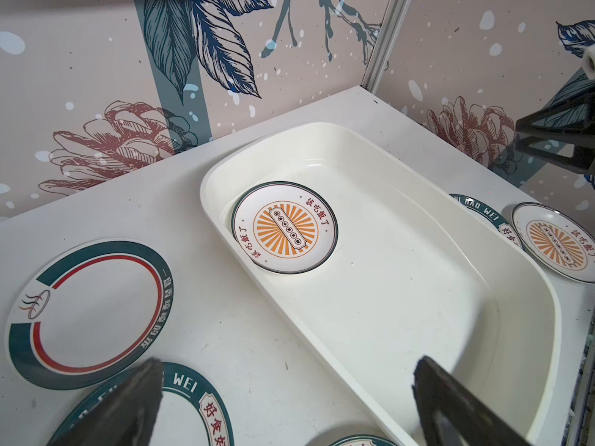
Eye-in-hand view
<question>If this photo were flipped top-to-bottom, on which side would the plastic bin near (397, 307) appear, right or left?</question>
<answer>right</answer>
<question>Would turning the camera left swing it away from or toward the red-ringed plate near (88, 313)?</question>
<answer>toward</answer>
<question>From the camera's own point of view, is the plastic bin near (397, 307) toward its right or left?</question>
<answer>right</answer>
<question>In a vertically flipped version of this photo, is the red-ringed plate near (88, 313) on the right or left?</question>
<answer>left</answer>
